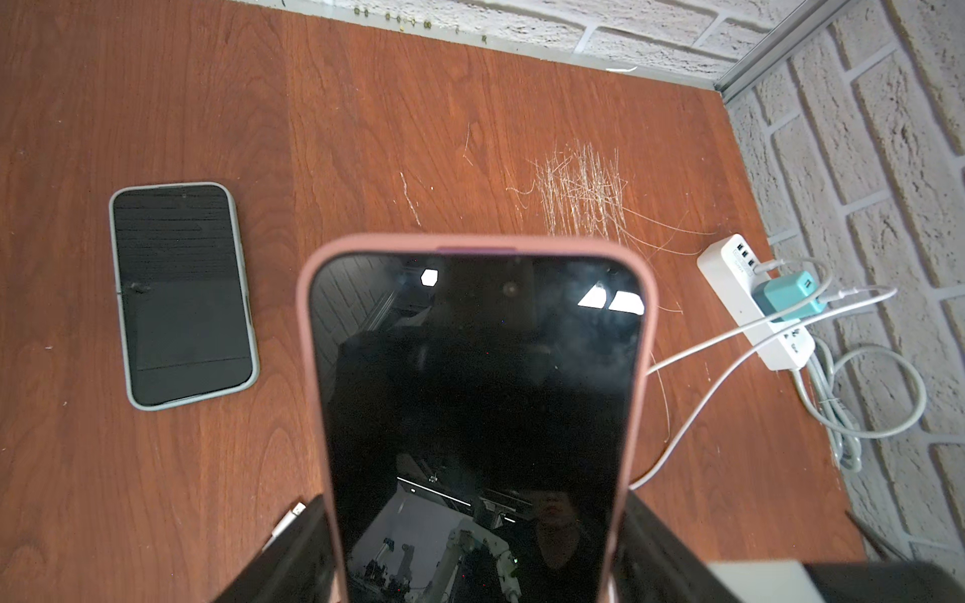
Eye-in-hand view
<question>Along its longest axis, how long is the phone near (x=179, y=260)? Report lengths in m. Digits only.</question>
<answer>0.150</answer>
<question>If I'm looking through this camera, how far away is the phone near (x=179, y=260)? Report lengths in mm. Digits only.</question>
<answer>242</answer>
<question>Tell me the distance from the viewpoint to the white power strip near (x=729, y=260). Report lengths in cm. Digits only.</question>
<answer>38.8</answer>
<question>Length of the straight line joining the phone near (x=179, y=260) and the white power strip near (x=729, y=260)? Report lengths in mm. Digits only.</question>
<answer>525</answer>
